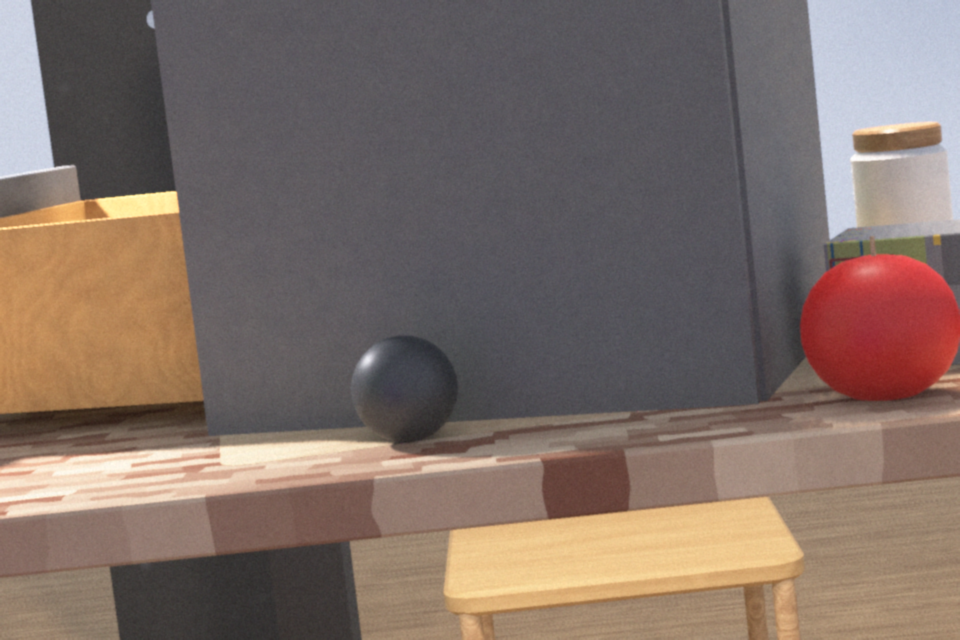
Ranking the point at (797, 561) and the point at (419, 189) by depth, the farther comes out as the point at (797, 561).
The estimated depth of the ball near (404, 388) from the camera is 1.072 m.
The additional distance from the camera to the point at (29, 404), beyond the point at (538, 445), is 0.206 m.
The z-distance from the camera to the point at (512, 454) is 1.036 m.
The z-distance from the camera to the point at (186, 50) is 1.163 m.
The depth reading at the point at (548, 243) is 1.117 m.
